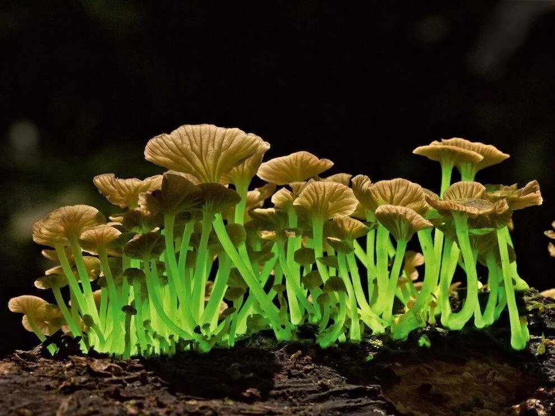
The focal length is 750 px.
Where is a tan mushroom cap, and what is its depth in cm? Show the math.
Location: (203, 150)
Edges: (144, 152), (259, 147)
Size in the image = sqrt((259 - 144)**2 + (152 - 147)**2) = 115 px
True size ~ 1.8 cm
Depth = focal length * true size / size in the image = 750 * 1.8 / 115 = 11.7 cm
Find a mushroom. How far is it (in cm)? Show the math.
Location: (66, 236)
Edges: (61, 207), (96, 320)
Size in the image = sqrt((96 - 61)**2 + (320 - 207)**2) = 118 px
True size ~ 2.0 cm
Depth = focal length * true size / size in the image = 750 * 2.0 / 118 = 12.7 cm
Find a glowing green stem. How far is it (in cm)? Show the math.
Location: (250, 280)
Edges: (213, 219), (286, 338)
Size in the image = sqrt((286 - 213)**2 + (338 - 219)**2) = 140 px
True size ~ 2.4 cm
Depth = focal length * true size / size in the image = 750 * 2.4 / 140 = 12.9 cm
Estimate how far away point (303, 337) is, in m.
0.129
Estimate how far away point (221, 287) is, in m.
0.131
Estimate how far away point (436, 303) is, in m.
0.135
